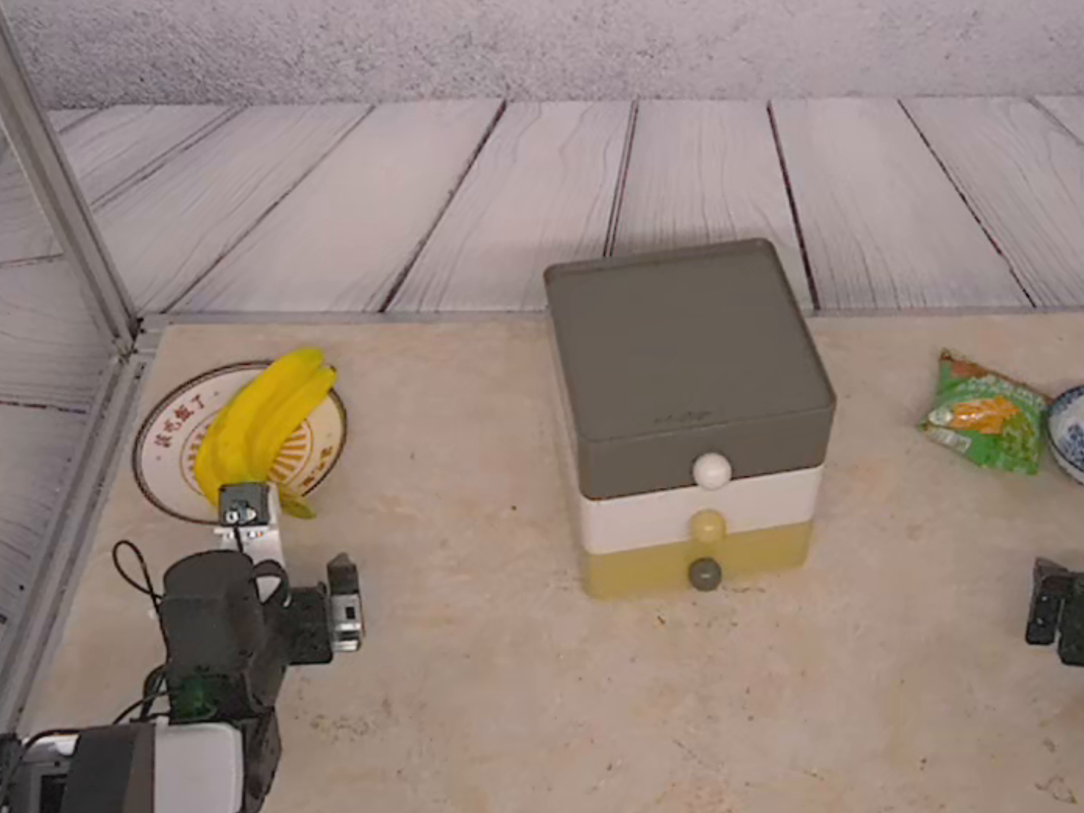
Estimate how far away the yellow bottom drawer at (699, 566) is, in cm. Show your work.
Actual size: about 19.5 cm
Edge pixels: (587, 581), (811, 550)
Apparent size = sqrt((811 - 587)^2 + (581 - 550)^2) = 226 px
Focal length: about 1180 px
Depth = focal length * actual size / apparent size = 1180 * 19.5 / 226 = 101.8 cm
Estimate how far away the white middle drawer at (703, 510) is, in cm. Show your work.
Actual size: about 20.1 cm
Edge pixels: (579, 525), (827, 494)
Apparent size = sqrt((827 - 579)^2 + (525 - 494)^2) = 250 px
Depth = focal length * actual size / apparent size = 1180 * 20.1 / 250 = 94.9 cm
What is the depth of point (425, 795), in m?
0.907
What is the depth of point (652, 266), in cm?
99.4
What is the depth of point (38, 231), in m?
1.127
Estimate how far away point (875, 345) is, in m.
1.217
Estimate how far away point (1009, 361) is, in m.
1.208
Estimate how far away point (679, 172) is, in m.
1.140
